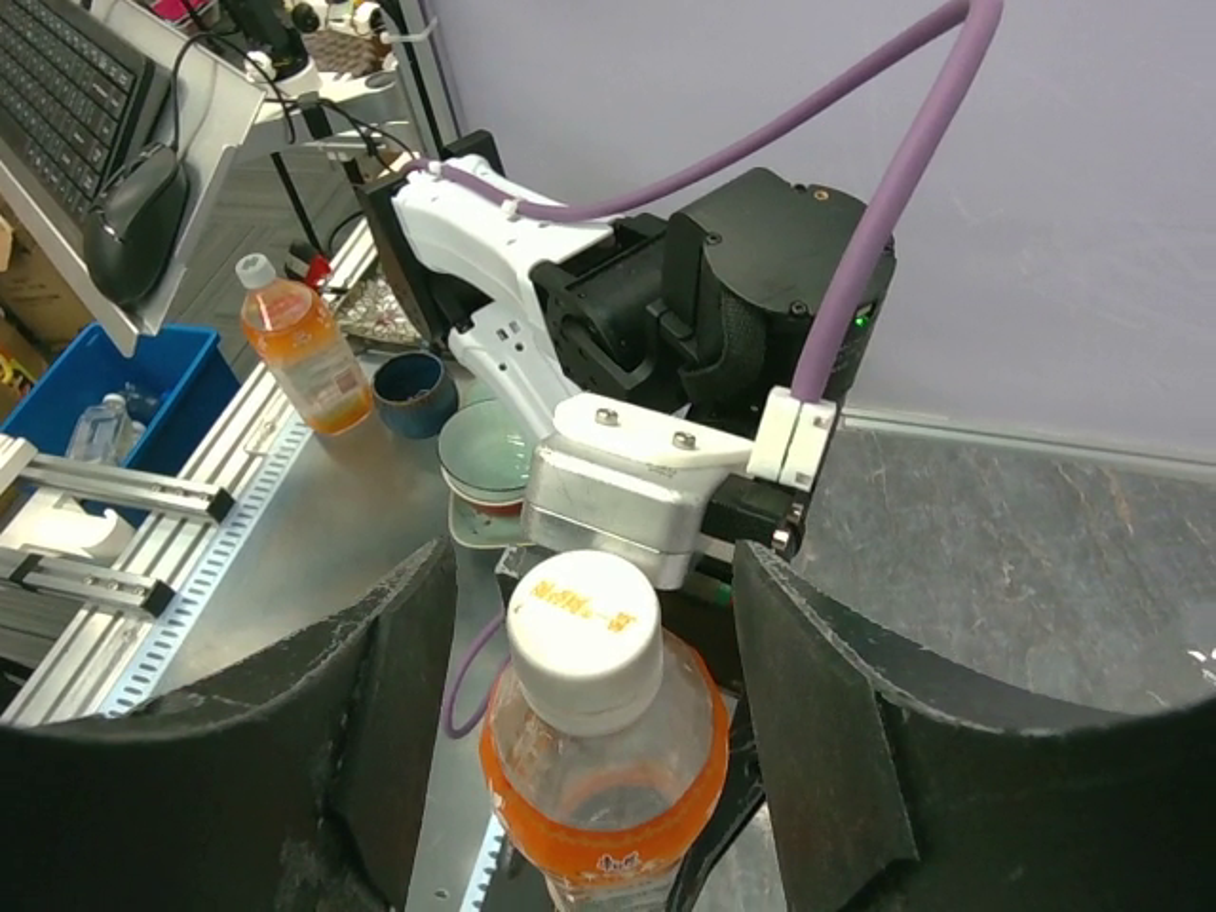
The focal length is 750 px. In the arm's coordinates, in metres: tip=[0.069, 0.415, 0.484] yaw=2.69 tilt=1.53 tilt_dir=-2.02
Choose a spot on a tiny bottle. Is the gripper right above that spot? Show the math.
Tiny bottle: at (605, 749)
Spot straight below the gripper: (595, 561)
Error right in the picture ≈ 0.000 m
Error up in the picture ≈ -0.029 m
Picture right, in the arm's axes = (cos(yaw), sin(yaw)) = (cos(2.69), sin(2.69)) = (-0.900, 0.436)
Picture up, in the arm's axes = (-sin(yaw), cos(yaw)) = (-0.436, -0.900)
Move = error right · picture right + error up · picture up = 0.000 · (-0.900, 0.436) + (-0.029) · (-0.436, -0.900) = (0.013, 0.026) m
Target = tip + move = (0.069, 0.415) + (0.013, 0.026) = (0.082, 0.441) m
Distance to move = √(0.013² + 0.026²) = 0.029 m
Lined up (within 0.02 m)? 0.029 ≥ 0.02, so no
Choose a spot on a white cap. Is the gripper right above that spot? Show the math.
White cap: at (584, 627)
Spot straight below the gripper: (595, 561)
Error right in the picture ≈ -0.002 m
Error up in the picture ≈ -0.015 m
Picture right, in the arm's axes = (cos(yaw), sin(yaw)) = (cos(2.69), sin(2.69)) = (-0.900, 0.436)
Picture up, in the arm's axes = (-sin(yaw), cos(yaw)) = (-0.436, -0.900)
Move = error right · picture right + error up · picture up = -0.002 · (-0.900, 0.436) + (-0.015) · (-0.436, -0.900) = (0.008, 0.013) m
Target = tip + move = (0.069, 0.415) + (0.008, 0.013) = (0.077, 0.428) m
Distance to move = √(0.008² + 0.013²) = 0.015 m
Lined up (within 0.02 m)? 0.015 < 0.02, so yes
